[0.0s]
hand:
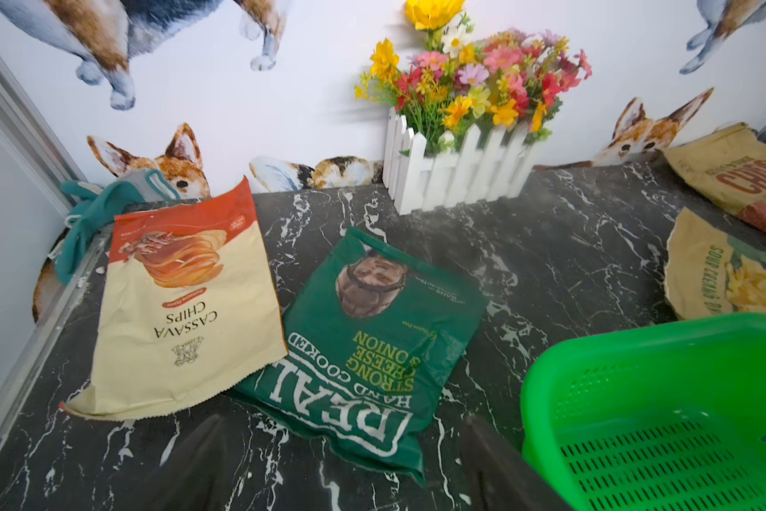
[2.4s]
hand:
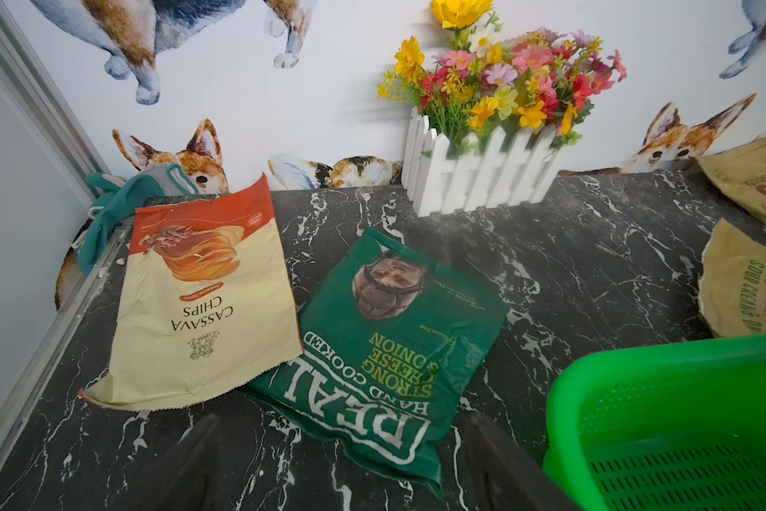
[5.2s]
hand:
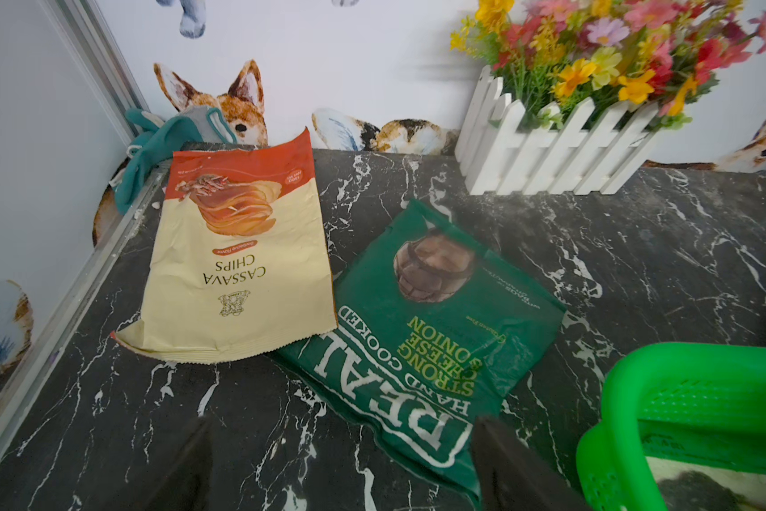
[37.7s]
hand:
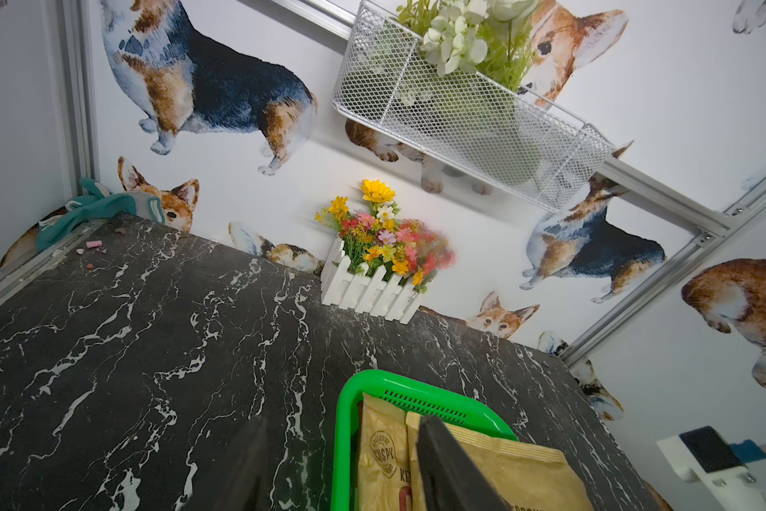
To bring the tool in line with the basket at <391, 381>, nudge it right.
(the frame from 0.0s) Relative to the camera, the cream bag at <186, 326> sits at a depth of 32.5 centimeters.
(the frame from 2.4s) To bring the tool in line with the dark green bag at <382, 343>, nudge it right.
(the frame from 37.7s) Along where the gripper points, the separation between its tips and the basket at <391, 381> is 23.2 centimeters.
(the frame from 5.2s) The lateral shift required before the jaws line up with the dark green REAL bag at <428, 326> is 7.2 centimeters to the right.
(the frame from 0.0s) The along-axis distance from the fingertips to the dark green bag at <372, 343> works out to 16.5 centimeters.
